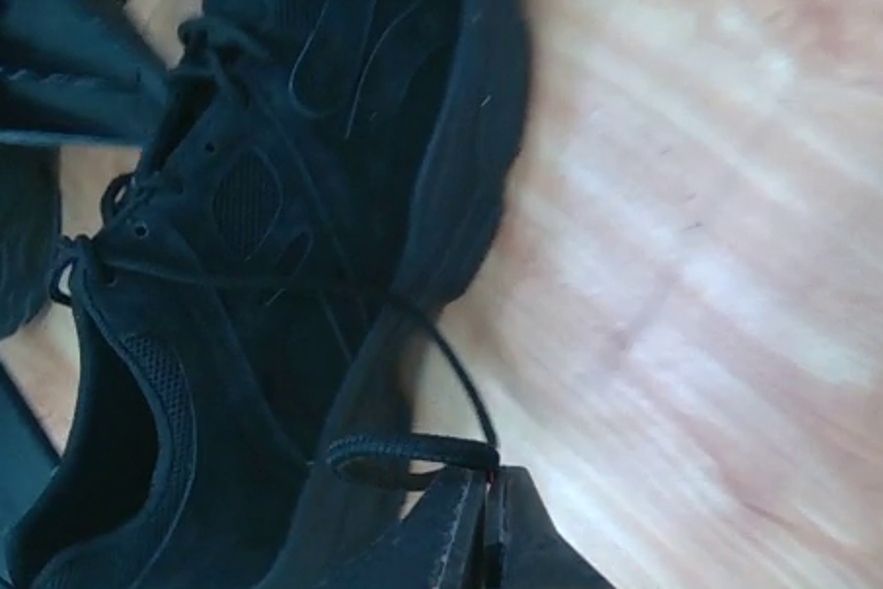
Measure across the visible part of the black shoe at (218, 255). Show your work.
True size ≈ 11.9 cm
Edges: (72, 242), (469, 278)
Apparent size = √((469 - 72)² + (278 - 242)²) = 399 px
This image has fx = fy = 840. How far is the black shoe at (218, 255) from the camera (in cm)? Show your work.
Depth = focal length × true size / apparent size = 840 × 11.9 / 399 = 25.1 cm
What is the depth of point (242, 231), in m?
0.24
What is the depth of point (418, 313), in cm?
28.2
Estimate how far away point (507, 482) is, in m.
0.13
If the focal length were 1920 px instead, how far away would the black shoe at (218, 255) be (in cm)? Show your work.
Depth = focal length × true size / apparent size = 1920 × 11.9 / 399 = 57.3 cm
